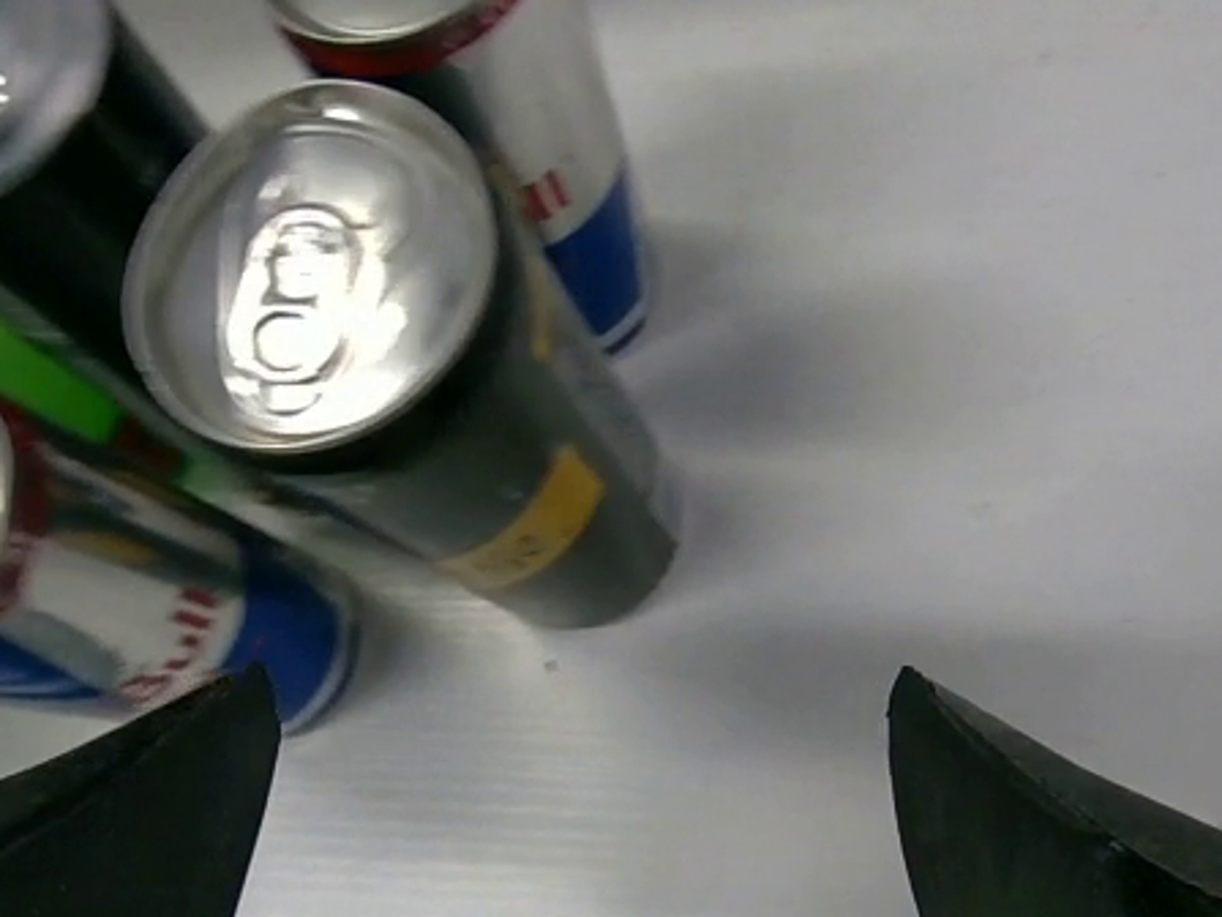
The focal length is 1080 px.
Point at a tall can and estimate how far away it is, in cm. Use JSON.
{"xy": [350, 317], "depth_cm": 14.3}
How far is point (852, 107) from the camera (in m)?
0.297
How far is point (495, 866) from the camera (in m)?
0.270
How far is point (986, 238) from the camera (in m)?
0.282
